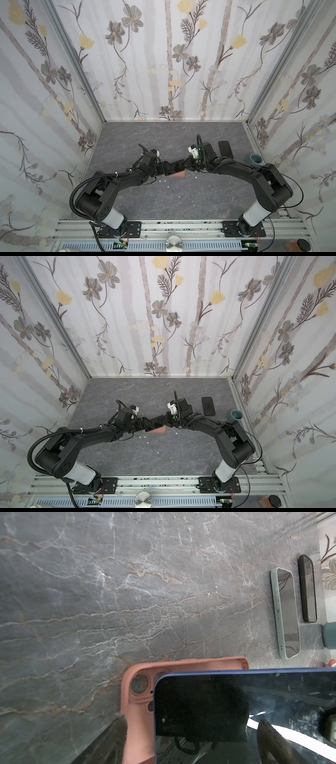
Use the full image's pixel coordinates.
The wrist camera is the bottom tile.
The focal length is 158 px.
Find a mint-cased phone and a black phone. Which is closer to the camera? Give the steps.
Mint-cased phone: pixel (287, 612), depth ~ 28.2 cm
Black phone: pixel (307, 588), depth ~ 36.7 cm
Depths: 28.2 < 36.7
Closer: mint-cased phone
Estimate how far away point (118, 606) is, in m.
0.115
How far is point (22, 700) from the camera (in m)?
0.082
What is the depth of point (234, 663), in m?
0.194
